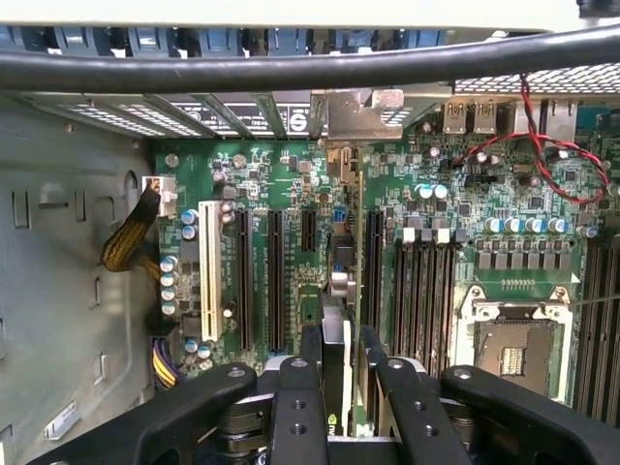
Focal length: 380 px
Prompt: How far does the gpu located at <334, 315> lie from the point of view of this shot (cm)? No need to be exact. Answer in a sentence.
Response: The gpu located at <334, 315> has a depth from the camera of 15 cm.

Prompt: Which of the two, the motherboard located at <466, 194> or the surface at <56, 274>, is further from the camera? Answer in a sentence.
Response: Ranking the motherboard located at <466, 194> and the surface at <56, 274> by depth, the farther comes out as the motherboard located at <466, 194>.

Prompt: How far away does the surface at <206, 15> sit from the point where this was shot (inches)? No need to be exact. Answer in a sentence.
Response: In this image, the depth of the surface at <206, 15> is roughly 3 in.

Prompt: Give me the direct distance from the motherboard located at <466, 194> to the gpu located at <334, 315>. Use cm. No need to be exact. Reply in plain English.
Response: Straight-line distance, the motherboard located at <466, 194> to the gpu located at <334, 315>: 14 cm.

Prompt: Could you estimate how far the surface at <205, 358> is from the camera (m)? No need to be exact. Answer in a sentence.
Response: Seen from the camera, the surface at <205, 358> lies at a depth of 0.25 m.

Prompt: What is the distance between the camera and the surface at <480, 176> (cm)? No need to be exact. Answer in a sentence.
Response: The surface at <480, 176> lies at roughly 23 cm from the camera.

